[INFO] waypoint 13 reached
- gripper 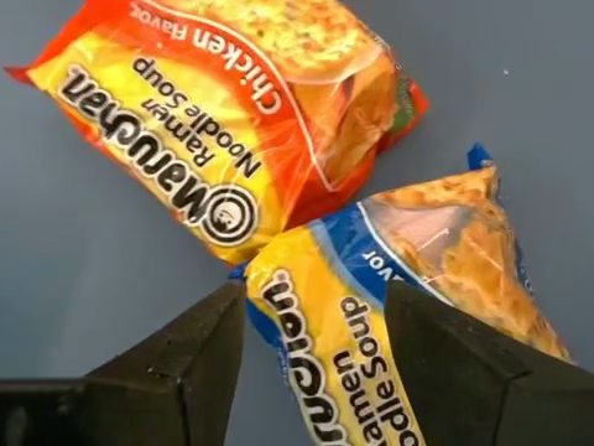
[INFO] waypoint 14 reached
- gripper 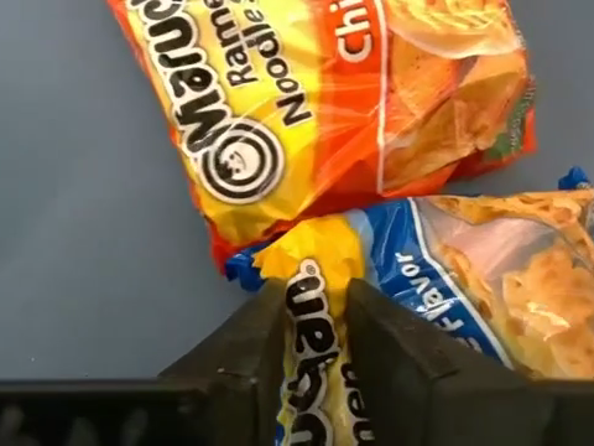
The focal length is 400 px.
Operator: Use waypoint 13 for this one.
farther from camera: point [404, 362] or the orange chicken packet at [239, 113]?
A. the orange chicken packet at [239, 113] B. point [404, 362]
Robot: A
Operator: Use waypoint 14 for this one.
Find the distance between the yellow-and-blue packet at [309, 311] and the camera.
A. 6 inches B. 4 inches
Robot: B
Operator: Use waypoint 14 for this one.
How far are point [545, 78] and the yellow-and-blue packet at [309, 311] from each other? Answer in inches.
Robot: 5 inches.
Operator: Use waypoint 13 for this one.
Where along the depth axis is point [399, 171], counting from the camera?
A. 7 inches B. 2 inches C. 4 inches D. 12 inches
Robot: A
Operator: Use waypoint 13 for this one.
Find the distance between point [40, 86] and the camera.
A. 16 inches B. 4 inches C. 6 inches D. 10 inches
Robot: C
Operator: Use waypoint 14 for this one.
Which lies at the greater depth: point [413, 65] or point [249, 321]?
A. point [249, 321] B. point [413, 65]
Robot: B
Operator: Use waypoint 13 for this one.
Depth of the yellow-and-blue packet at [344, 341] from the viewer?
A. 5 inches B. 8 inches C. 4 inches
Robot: A
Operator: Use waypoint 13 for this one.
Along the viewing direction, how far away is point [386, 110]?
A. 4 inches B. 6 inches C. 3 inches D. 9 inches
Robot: B
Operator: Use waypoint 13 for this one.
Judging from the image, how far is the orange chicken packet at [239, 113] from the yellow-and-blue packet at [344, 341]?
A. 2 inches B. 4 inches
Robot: B
